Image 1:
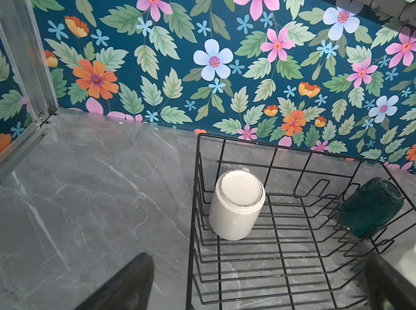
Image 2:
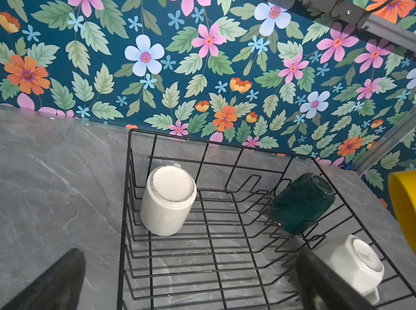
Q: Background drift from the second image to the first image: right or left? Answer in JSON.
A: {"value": "right"}
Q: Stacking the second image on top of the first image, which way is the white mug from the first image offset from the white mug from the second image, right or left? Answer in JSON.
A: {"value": "right"}
